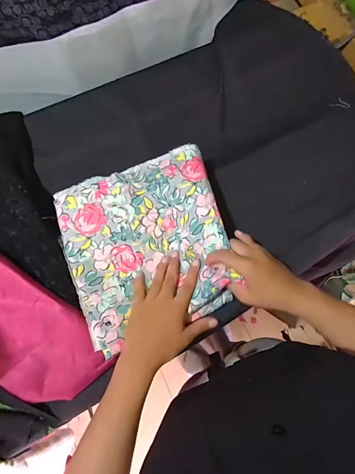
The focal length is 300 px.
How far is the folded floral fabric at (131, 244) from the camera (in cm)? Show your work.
Endpoints: (143, 162), (195, 319)
Real span ≈ 23.8 cm
Span in pixels = √((195 - 143)² + (319 - 162)²) = 165 px
Depth = focal length · real span / span in pixels = 300 · 23.8 / 165 = 43.3 cm
